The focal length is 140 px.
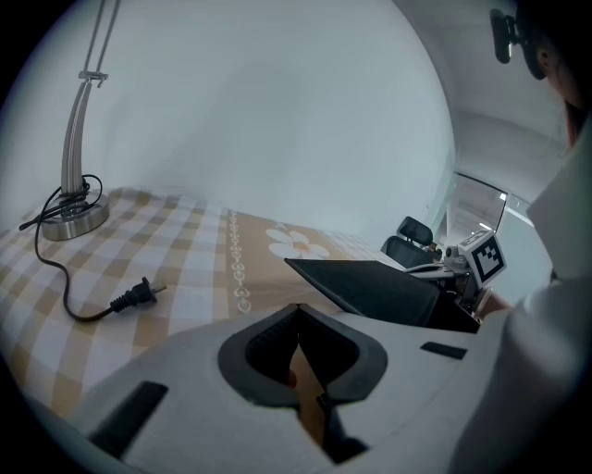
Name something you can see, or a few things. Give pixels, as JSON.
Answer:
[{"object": "lid", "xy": [370, 287]}]

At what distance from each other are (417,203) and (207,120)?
1.49 m

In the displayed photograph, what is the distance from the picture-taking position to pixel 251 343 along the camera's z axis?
0.06 metres

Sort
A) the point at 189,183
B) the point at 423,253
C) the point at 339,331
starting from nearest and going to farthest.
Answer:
the point at 339,331 → the point at 189,183 → the point at 423,253

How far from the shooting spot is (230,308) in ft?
0.44

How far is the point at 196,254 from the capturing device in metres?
0.19

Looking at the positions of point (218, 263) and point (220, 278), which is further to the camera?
point (218, 263)

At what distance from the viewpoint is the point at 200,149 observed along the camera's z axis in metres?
0.28

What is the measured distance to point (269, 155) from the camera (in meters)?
0.37

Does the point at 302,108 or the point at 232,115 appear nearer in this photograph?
the point at 232,115

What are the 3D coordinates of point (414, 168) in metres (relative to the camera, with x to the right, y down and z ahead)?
(0.829, -0.472, 0.736)

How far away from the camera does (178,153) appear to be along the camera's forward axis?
26.2 cm

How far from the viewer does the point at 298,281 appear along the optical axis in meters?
0.22

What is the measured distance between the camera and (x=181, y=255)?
0.562 ft

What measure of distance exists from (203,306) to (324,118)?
560 millimetres

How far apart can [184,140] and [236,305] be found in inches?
15.80

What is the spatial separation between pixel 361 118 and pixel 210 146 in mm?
544

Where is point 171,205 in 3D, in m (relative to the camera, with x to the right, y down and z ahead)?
(-0.300, -0.075, 0.268)
